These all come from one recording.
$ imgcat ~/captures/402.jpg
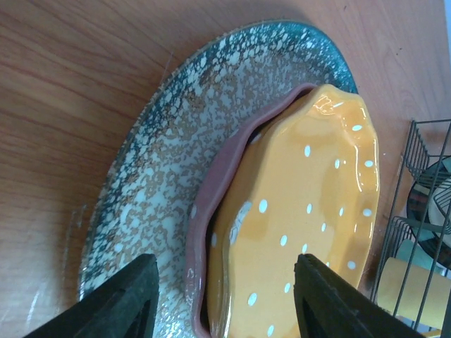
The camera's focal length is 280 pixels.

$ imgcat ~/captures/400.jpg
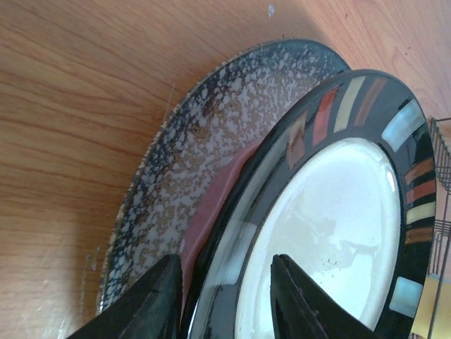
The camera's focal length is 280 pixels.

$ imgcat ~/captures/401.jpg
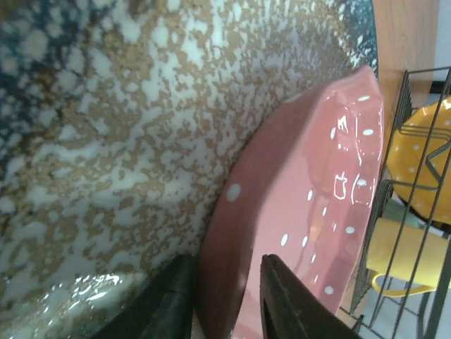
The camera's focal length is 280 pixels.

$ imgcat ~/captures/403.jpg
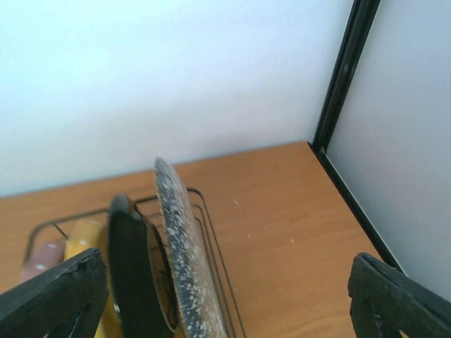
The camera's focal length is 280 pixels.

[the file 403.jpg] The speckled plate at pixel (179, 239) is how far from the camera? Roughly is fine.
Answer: 21 centimeters
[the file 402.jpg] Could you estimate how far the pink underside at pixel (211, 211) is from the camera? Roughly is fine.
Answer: 12 centimeters
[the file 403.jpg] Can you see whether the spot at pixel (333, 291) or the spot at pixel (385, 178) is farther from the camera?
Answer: the spot at pixel (385, 178)
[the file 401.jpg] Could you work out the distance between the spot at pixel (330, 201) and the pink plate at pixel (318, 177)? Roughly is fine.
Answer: 4 centimeters
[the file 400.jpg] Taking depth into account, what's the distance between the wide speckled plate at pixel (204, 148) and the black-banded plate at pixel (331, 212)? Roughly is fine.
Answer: 8 centimeters
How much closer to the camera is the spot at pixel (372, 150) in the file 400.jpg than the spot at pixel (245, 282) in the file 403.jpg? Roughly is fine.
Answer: 28 centimeters
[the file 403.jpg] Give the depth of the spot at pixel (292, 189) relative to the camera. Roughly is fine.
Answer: 57 centimeters
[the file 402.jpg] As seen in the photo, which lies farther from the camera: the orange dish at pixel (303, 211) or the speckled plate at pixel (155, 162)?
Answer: the orange dish
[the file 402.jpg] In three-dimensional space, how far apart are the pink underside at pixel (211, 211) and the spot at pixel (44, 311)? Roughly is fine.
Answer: 8 centimeters
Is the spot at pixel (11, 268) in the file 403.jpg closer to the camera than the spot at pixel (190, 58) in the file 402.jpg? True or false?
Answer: false
